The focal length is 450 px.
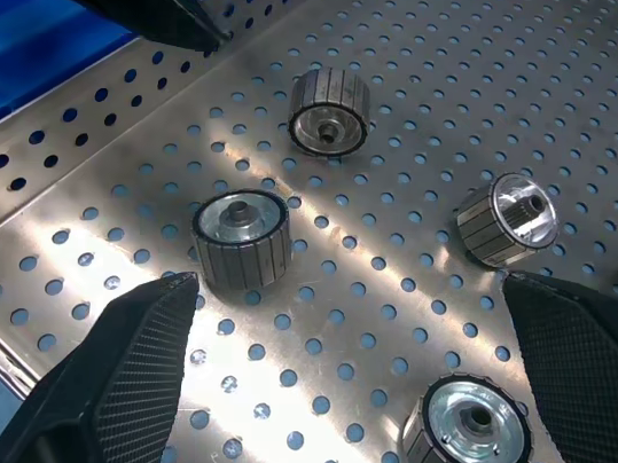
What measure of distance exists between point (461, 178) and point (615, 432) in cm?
19.3

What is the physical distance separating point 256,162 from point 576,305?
17.4 cm

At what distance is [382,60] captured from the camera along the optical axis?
282mm

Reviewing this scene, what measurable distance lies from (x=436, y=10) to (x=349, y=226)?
191 millimetres

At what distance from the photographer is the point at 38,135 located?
0.184 metres

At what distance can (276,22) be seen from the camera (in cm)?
27.9

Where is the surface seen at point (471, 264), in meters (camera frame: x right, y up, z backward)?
(0.079, -0.016, -0.221)

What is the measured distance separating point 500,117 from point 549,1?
14.0cm

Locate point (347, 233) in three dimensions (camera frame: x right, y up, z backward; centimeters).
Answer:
(1.8, -0.1, -21.8)

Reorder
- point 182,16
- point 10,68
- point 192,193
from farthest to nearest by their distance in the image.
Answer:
1. point 192,193
2. point 10,68
3. point 182,16

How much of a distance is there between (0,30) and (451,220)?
208 millimetres

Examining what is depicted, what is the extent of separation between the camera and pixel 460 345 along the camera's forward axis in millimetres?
200

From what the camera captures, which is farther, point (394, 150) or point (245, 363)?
point (394, 150)

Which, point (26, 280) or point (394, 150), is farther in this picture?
point (394, 150)

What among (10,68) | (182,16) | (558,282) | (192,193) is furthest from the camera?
(192,193)

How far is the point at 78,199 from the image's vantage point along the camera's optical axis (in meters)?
0.204

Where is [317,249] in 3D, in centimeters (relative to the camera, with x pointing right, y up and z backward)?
(0.4, -0.8, -21.1)

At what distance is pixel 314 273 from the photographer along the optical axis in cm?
20.5

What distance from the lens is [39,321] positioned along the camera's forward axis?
177 millimetres

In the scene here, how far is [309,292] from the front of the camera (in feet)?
0.658

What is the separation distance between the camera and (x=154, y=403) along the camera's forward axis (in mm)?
76

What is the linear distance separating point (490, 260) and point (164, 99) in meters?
0.182

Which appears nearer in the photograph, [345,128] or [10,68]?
[10,68]
